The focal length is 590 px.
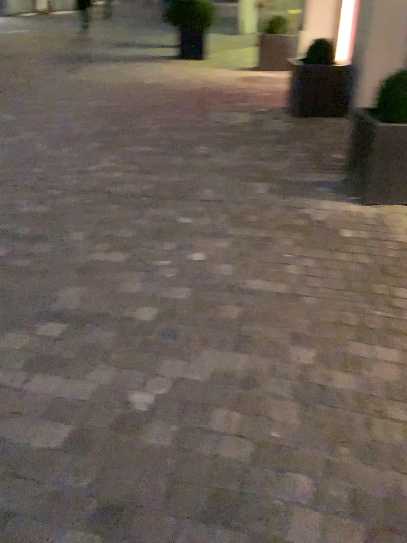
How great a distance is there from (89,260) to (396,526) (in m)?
1.77

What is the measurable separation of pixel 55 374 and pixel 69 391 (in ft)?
0.35

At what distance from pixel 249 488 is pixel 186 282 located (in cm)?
115

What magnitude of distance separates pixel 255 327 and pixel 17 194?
6.42 ft

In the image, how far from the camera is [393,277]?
2736mm

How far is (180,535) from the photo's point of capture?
4.79 feet

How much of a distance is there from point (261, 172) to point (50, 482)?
2.92m

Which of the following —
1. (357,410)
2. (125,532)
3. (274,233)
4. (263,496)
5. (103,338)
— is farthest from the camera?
(274,233)

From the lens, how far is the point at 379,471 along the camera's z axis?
1677mm

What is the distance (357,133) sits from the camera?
360 cm

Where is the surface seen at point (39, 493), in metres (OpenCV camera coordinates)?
(-0.42, 0.56, 1.55)

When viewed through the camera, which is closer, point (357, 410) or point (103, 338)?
point (357, 410)

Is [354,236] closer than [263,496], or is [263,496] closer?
[263,496]

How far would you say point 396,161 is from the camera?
3.55 metres

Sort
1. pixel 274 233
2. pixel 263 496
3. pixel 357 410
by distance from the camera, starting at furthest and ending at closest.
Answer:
pixel 274 233 > pixel 357 410 > pixel 263 496

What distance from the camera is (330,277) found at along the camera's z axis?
107 inches

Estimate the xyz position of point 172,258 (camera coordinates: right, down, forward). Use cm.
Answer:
(-15, -6, 283)

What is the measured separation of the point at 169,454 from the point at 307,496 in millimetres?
395

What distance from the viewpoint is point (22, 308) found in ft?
7.80

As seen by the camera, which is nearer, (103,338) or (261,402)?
(261,402)

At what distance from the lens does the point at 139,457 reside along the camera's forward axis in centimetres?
168

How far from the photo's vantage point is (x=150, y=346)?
2161 millimetres

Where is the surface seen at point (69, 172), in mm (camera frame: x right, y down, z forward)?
(-905, -673, 3981)
